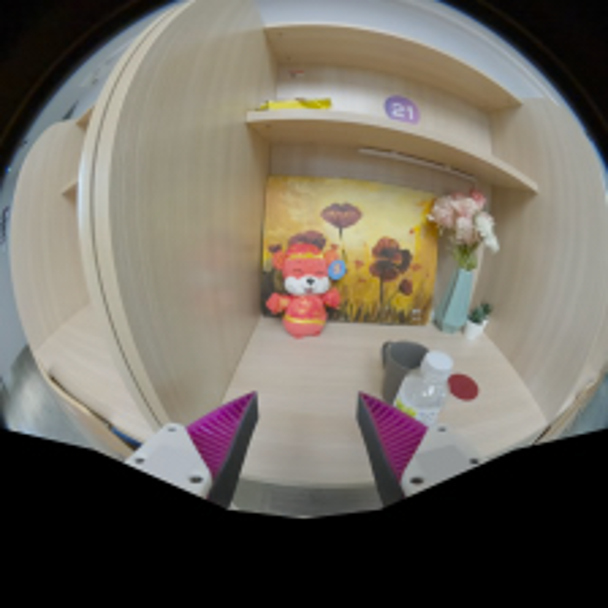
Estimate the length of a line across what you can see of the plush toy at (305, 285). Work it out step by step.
True size ≈ 22.3 cm
Opposite edges: (296, 337), (312, 246)
Size in the image = √((312 − 296)² + (337 − 246)²) = 92 px
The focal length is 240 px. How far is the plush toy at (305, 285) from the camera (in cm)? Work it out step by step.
Depth = focal length × true size / size in the image = 240 × 22.3 / 92 = 58.2 cm
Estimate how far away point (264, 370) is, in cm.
48.3
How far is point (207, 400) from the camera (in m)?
0.332
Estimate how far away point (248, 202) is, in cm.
47.0
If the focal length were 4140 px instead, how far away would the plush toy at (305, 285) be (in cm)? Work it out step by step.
Depth = focal length × true size / size in the image = 4140 × 22.3 / 92 = 1003.5 cm
